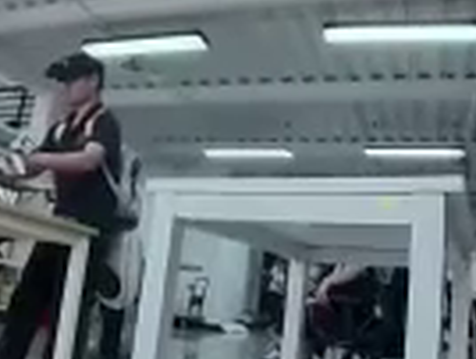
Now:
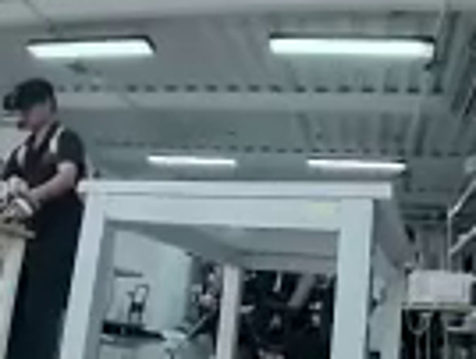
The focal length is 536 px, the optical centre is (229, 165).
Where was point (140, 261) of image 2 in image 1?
[203, 255]
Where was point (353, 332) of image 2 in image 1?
[428, 325]
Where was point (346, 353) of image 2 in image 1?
[421, 346]
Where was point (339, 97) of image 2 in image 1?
[395, 84]
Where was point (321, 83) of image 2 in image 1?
[376, 71]
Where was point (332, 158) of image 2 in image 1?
[389, 146]
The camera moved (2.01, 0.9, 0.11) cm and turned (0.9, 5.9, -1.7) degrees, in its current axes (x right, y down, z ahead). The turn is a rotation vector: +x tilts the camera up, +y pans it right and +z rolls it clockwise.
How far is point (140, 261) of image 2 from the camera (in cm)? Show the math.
Same point in image 1: (203, 255)
Lens distortion: small
With the camera's turn undone = (203, 255) rotated by (-0.9, -5.9, 1.7) degrees = (144, 263)
Disparity in x = 144 − 140 = 4 px, too small to triangulate
Estimated depth ≈ 478.9 cm
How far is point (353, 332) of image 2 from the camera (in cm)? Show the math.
Same point in image 1: (428, 325)
Lens distortion: too large to triangulate
Estimated depth ≈ 75.2 cm
